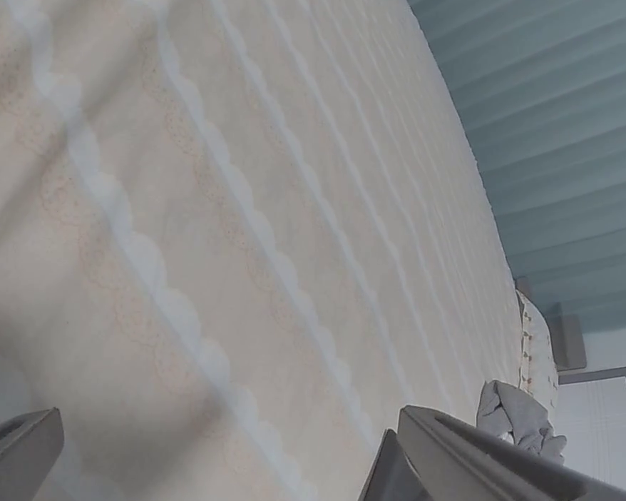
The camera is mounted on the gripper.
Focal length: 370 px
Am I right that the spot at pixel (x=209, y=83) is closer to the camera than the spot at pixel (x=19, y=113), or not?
no

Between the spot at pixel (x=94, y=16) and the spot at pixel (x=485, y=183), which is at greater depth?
the spot at pixel (x=485, y=183)

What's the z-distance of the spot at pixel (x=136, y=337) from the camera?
13.3 centimeters

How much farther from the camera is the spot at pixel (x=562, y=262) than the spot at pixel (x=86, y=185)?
148.6 centimeters

